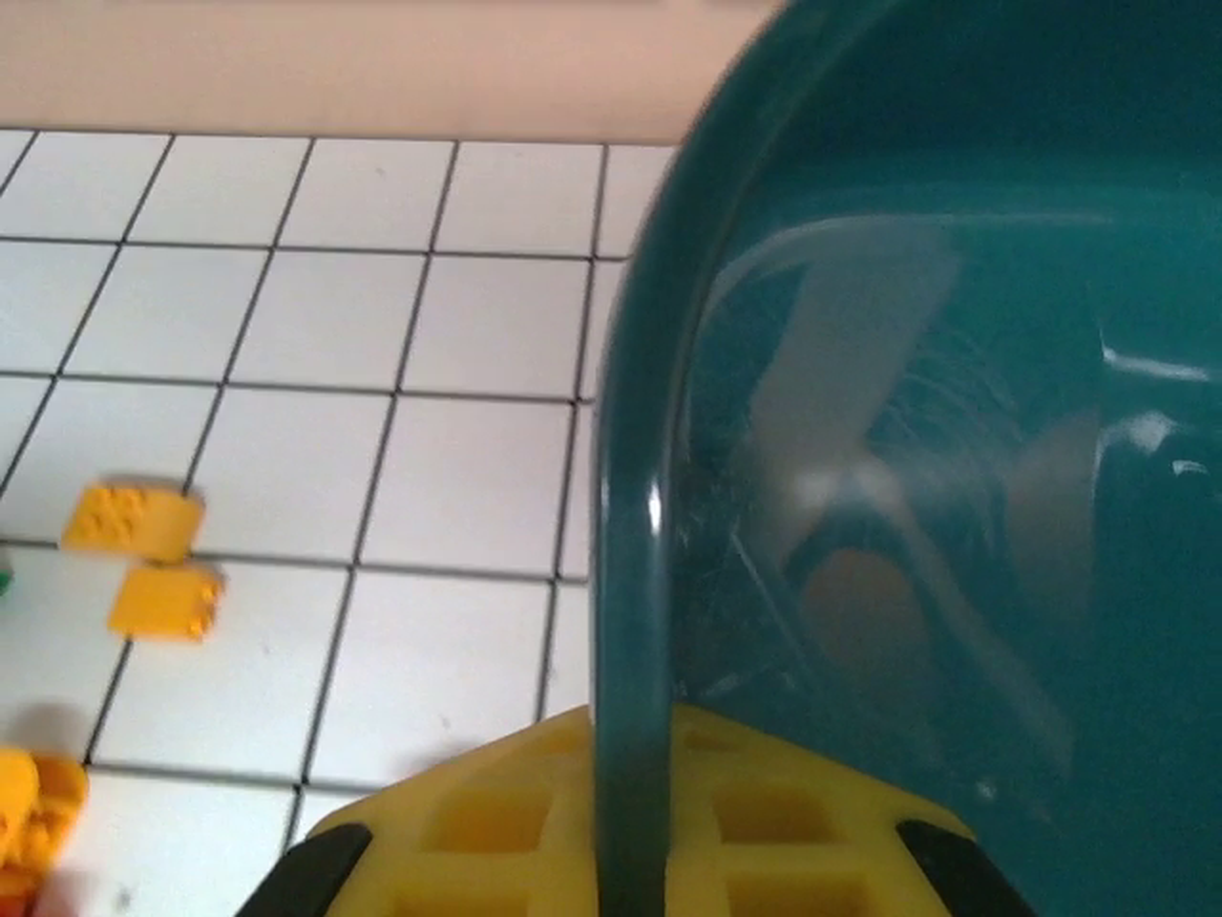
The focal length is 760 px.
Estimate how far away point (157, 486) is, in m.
0.393
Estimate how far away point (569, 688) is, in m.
0.338
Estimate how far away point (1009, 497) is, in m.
0.168
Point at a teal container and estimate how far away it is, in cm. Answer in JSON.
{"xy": [909, 495], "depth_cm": 16.6}
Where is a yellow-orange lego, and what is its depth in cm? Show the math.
Pixel: (149, 524)
Edge pixels: (75, 512), (198, 530)
Span in pixels = √((198 − 75)² + (530 − 512)²) = 124 px
Physical span ≈ 5.8 cm
Depth = focal length × physical span ÷ span in pixels = 760 × 5.8 ÷ 124 = 35.5 cm
